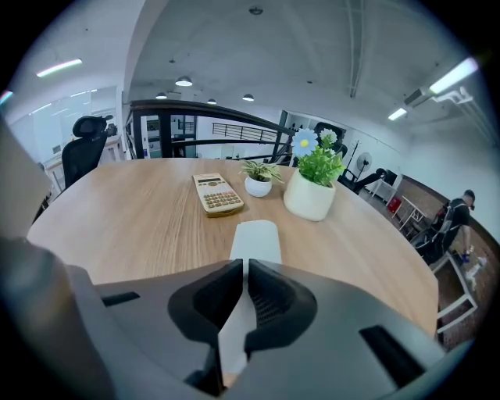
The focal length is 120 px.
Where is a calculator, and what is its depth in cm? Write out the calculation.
Pixel: (217, 192)
Opposite edges: (199, 197), (231, 187)
Size in pixels = sqrt((231 - 199)^2 + (197 - 187)^2) = 34 px
Physical size: about 6.9 cm
Distance from the camera = focal length * physical size / size in pixels = 120 * 6.9 / 34 = 24.4 cm
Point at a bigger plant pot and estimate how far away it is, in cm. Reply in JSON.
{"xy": [309, 195], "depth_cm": 20.7}
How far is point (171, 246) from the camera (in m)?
0.132
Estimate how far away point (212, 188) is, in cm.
23.6
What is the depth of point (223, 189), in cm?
24.1
